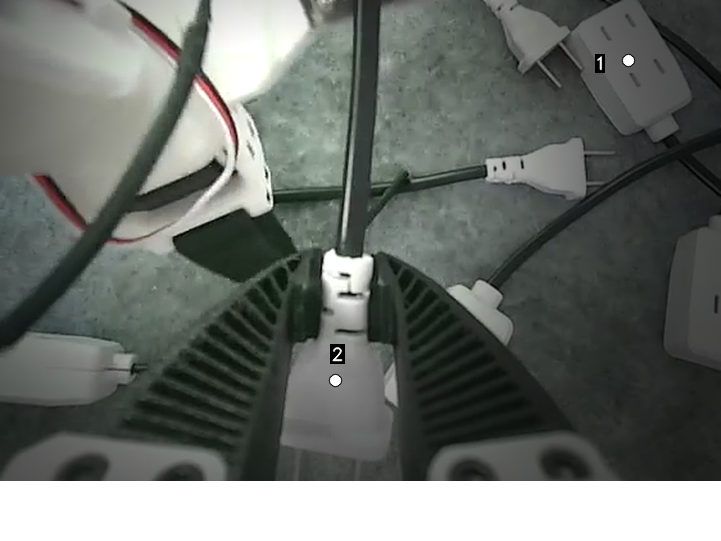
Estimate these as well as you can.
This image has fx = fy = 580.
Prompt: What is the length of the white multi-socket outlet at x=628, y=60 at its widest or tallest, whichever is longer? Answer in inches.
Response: It comes to about 2.3 in.

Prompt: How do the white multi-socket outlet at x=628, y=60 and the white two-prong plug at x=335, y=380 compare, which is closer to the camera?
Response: That would be the white two-prong plug.

